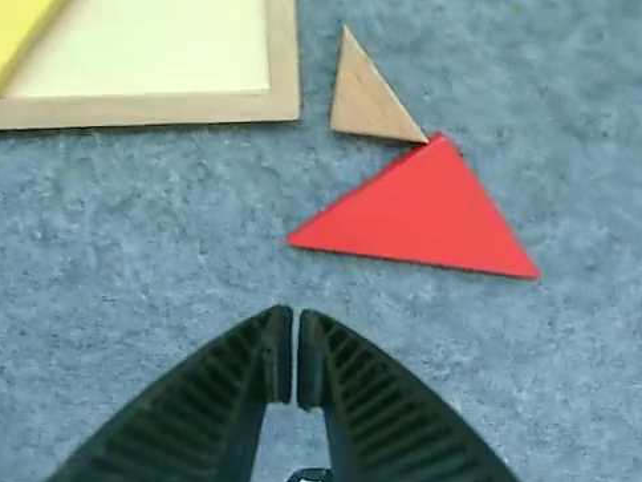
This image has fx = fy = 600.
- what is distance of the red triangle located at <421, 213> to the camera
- About 8.4 in
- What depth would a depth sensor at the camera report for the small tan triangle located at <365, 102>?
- About 7.8 in
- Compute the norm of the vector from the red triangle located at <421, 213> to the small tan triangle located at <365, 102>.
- About 1.8 in
